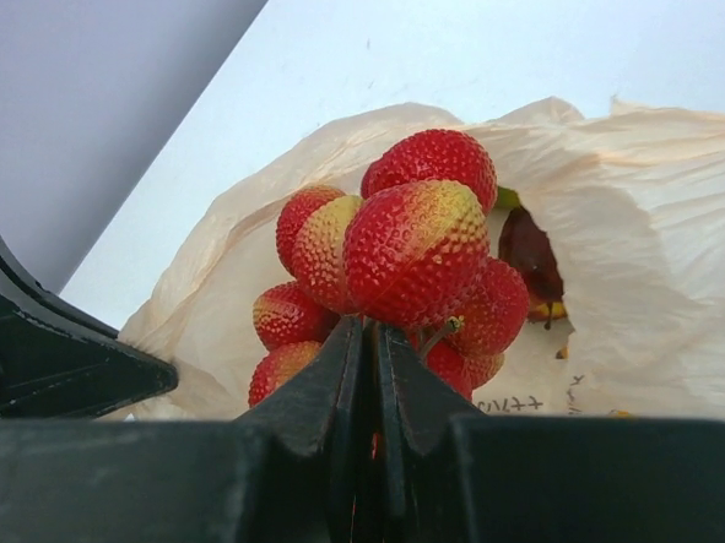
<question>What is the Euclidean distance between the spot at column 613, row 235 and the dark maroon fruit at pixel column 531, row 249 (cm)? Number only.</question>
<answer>14.9</answer>
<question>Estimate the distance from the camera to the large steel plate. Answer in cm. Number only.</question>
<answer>not in this picture</answer>
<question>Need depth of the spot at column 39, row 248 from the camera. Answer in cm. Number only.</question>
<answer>62.6</answer>
